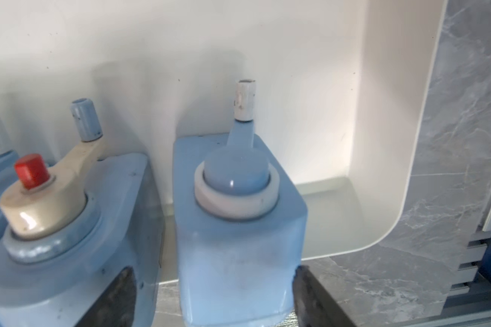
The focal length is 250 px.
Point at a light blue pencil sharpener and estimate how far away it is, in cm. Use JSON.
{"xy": [241, 212], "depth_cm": 9.4}
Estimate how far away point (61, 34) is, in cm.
13.4
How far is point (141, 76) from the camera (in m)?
0.14
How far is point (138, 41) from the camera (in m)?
0.14
